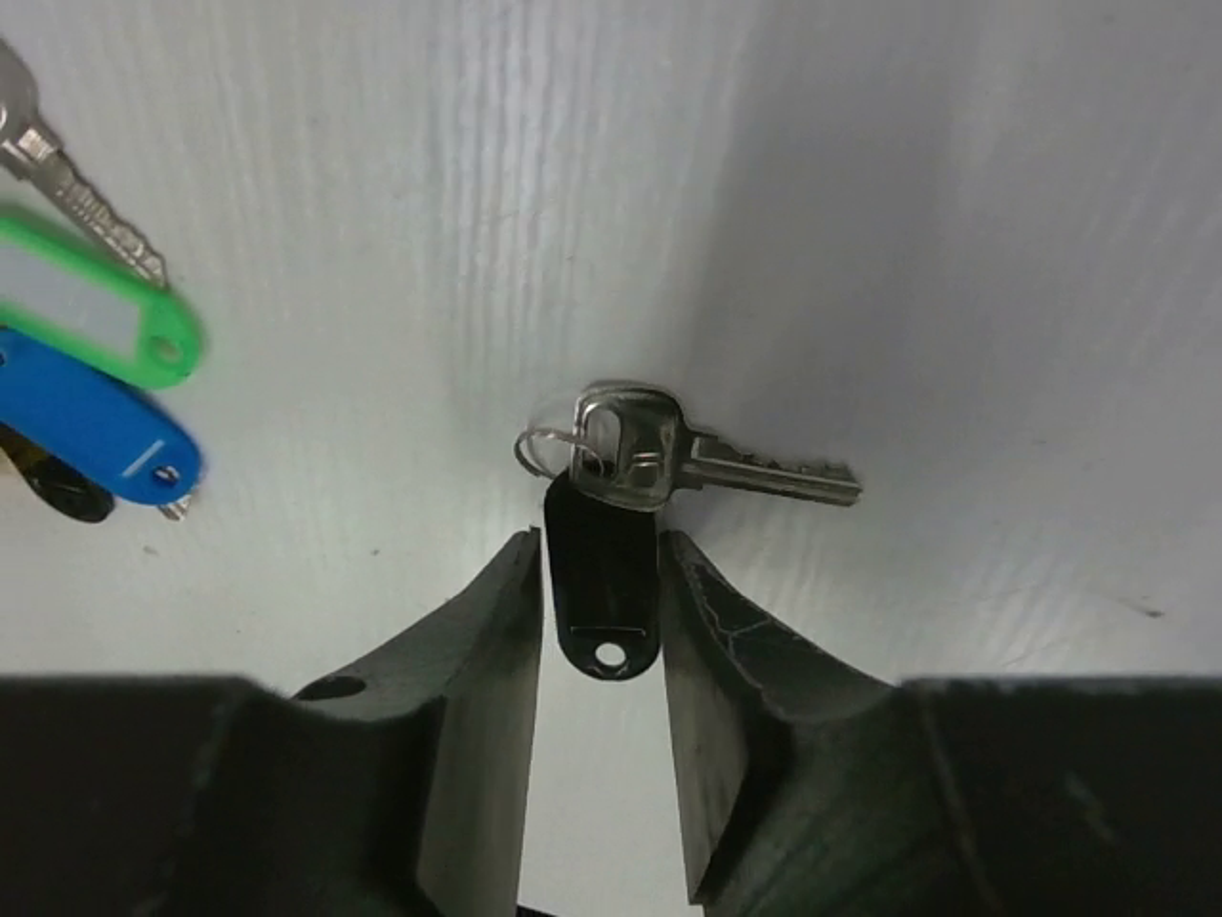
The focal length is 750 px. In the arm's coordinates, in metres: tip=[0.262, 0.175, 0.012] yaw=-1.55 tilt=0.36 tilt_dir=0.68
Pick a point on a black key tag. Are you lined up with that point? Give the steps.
Black key tag: at (600, 545)
Spot straight below the gripper: (601, 545)
Offset right in the picture ≈ 0.001 m
Offset up in the picture ≈ 0.006 m
Picture right, in the arm's axes = (cos(yaw), sin(yaw)) = (cos(-1.55), sin(-1.55)) = (0.021, -1.000)
Picture up, in the arm's axes = (-sin(yaw), cos(yaw)) = (1.000, 0.021)
Move = offset right × picture right + offset up × picture up = 0.001 × (0.021, -1.000) + 0.006 × (1.000, 0.021) = (0.006, -0.001) m
Goal = tip + move = (0.262, 0.175) + (0.006, -0.001) = (0.268, 0.174) m
Distance to move = √(0.006² + (-0.001)²) = 0.006 m
Lined up (within 0.02 m)? 0.006 < 0.02, so yes
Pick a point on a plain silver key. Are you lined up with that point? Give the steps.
Plain silver key: at (663, 457)
Spot straight below the gripper: (601, 545)
Offset right in the picture ≈ 0.012 m
Offset up in the picture ≈ 0.025 m
Picture right, in the arm's axes = (cos(yaw), sin(yaw)) = (cos(-1.55), sin(-1.55)) = (0.021, -1.000)
Picture up, in the arm's axes = (-sin(yaw), cos(yaw)) = (1.000, 0.021)
Move = offset right × picture right + offset up × picture up = 0.012 × (0.021, -1.000) + 0.025 × (1.000, 0.021) = (0.025, -0.011) m
Goal = tip + move = (0.262, 0.175) + (0.025, -0.011) = (0.287, 0.164) m
Distance to move = √(0.025² + (-0.011)²) = 0.027 m
Lined up (within 0.02 m)? 0.027 ≥ 0.02, so no
